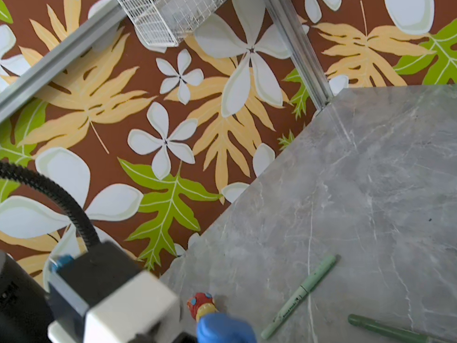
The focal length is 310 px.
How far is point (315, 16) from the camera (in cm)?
64.9
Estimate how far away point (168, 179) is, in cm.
68.7
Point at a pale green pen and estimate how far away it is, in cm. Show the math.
Pixel: (299, 297)
Edges: (262, 338), (336, 254)
Size in pixels = √((336 - 262)² + (338 - 254)²) = 112 px
Actual size ≈ 14.1 cm
Distance from the camera = focal length · actual size / size in pixels = 310 · 14.1 / 112 = 39.0 cm
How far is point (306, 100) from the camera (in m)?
0.794
